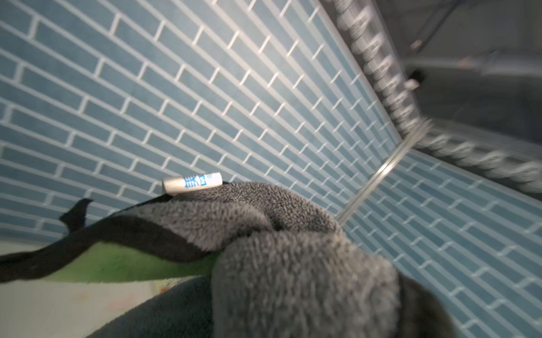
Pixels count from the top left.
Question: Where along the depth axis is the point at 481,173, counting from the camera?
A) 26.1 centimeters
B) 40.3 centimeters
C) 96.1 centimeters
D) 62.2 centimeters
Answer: D

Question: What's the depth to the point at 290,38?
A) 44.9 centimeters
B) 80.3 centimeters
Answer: A

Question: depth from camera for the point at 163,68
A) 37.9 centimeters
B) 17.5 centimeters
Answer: A

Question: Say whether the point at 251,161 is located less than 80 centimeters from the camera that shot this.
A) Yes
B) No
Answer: A

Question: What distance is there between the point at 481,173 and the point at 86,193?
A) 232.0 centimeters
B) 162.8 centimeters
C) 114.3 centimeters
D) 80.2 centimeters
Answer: C

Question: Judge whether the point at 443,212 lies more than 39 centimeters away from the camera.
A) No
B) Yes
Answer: B

